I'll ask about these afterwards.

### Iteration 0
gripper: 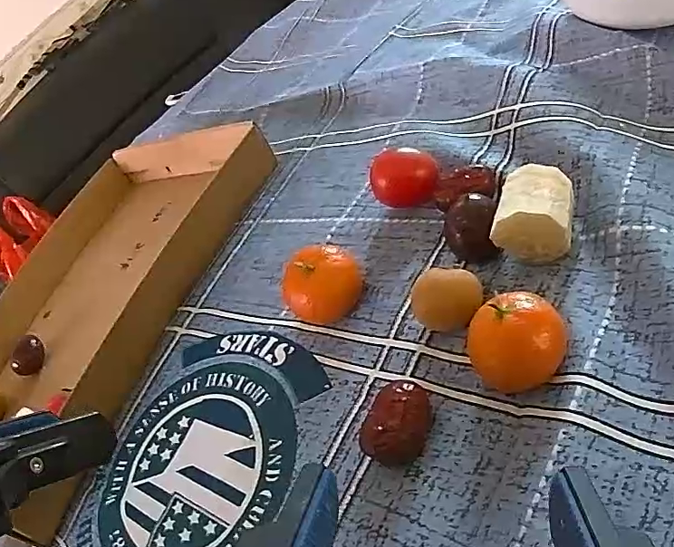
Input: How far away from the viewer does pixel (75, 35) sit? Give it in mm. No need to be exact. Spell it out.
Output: One thousand three hundred eleven millimetres.
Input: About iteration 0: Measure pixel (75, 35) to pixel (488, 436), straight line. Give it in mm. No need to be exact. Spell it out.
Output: One thousand five hundred fifty millimetres.
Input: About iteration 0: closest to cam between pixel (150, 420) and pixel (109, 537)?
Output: Pixel (109, 537).

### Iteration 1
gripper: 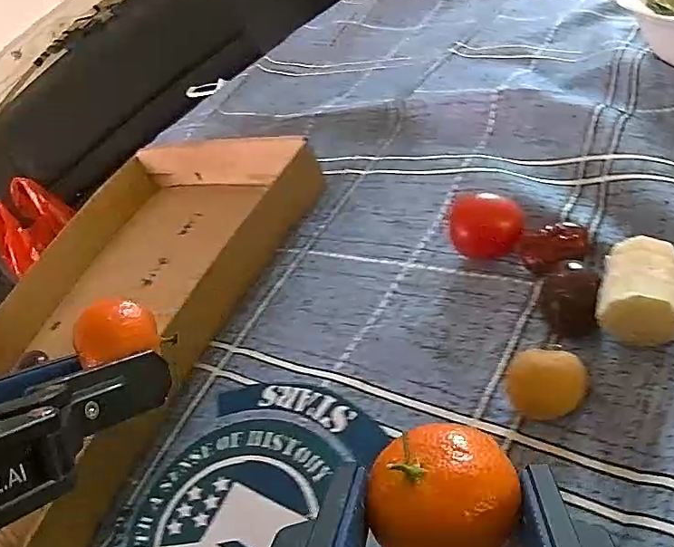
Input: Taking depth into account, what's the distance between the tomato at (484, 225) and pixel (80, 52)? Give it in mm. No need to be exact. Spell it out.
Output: One thousand three hundred twenty-one millimetres.

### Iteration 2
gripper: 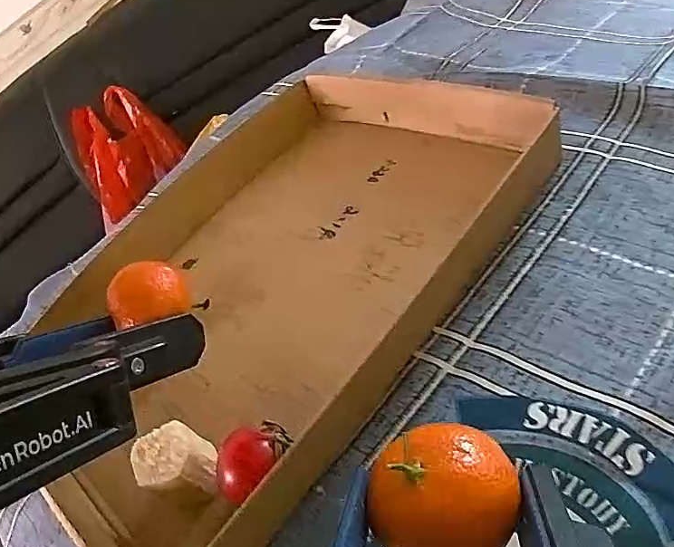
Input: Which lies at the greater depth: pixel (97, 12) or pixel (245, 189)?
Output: Pixel (97, 12).

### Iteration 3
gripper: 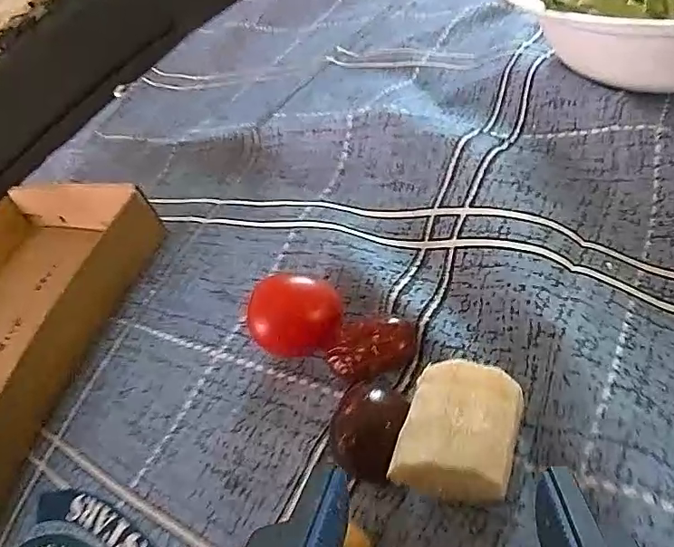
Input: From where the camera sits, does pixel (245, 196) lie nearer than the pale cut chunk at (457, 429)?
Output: Nope.
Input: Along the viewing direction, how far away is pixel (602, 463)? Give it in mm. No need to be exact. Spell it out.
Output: One hundred twenty-five millimetres.
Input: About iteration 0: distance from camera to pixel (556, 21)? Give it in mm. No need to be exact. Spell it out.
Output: Three hundred thirty-nine millimetres.
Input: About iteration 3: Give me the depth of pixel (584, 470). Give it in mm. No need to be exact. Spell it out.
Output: One hundred twenty-eight millimetres.
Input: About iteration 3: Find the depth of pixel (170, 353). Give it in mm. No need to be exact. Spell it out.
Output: Two hundred forty-three millimetres.
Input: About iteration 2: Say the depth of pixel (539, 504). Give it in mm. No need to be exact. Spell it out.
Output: Ninety-two millimetres.
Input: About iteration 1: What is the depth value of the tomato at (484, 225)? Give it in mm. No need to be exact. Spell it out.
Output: Two hundred thirty-nine millimetres.
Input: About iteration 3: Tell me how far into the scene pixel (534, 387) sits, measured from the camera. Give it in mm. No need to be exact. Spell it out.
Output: One hundred fifty-six millimetres.
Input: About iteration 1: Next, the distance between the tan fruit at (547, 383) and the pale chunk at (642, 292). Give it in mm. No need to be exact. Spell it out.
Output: Forty-six millimetres.
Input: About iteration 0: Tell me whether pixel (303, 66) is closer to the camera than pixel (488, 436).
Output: Nope.
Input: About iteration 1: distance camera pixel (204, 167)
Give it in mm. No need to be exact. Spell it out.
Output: Four hundred twenty-five millimetres.
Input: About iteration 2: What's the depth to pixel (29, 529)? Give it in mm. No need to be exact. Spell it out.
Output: Two hundred fifty millimetres.
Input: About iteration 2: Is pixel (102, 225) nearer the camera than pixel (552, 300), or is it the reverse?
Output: Pixel (552, 300).
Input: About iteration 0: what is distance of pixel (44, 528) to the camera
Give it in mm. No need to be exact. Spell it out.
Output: Two hundred fifty-four millimetres.
